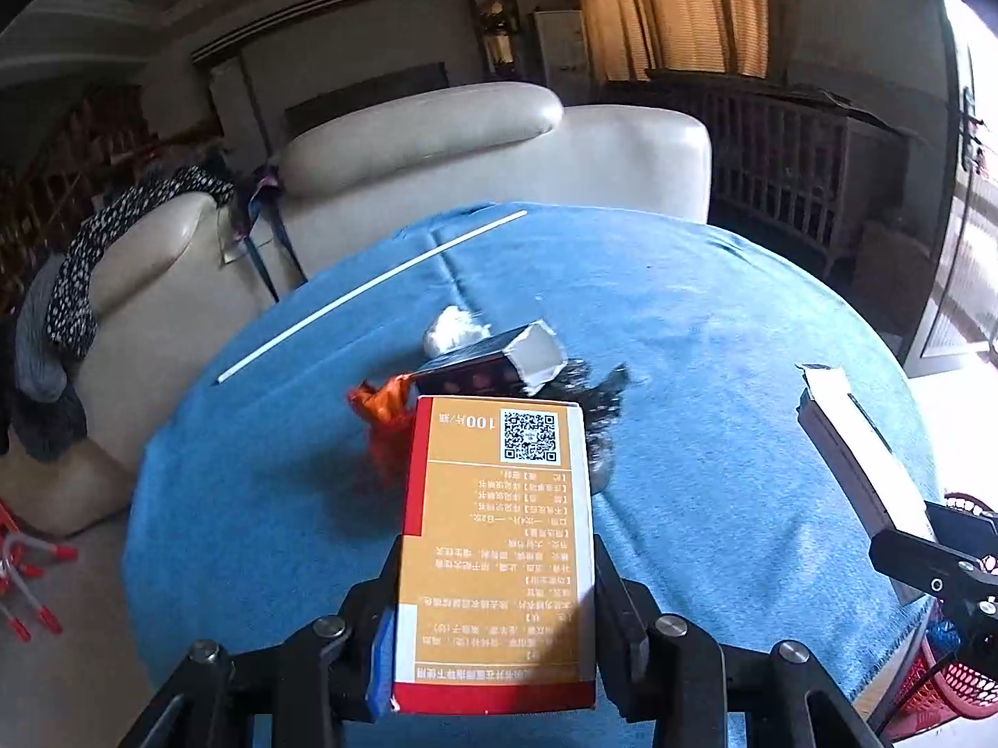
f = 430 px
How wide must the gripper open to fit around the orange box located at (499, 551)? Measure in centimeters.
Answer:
4.6 centimetres.
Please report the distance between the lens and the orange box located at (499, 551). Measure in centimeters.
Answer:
9.7 centimetres.
